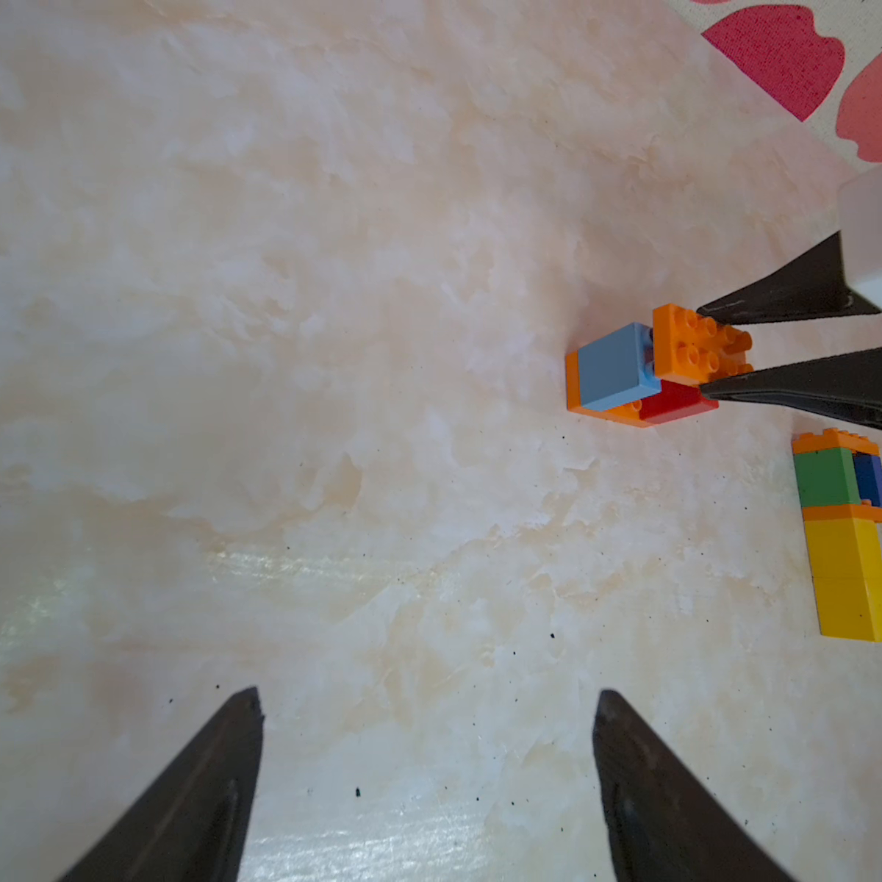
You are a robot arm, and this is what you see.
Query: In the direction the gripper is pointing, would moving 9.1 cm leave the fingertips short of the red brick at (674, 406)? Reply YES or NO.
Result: YES
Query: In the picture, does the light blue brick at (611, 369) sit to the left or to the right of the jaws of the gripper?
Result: right
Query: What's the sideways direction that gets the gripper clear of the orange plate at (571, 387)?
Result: left
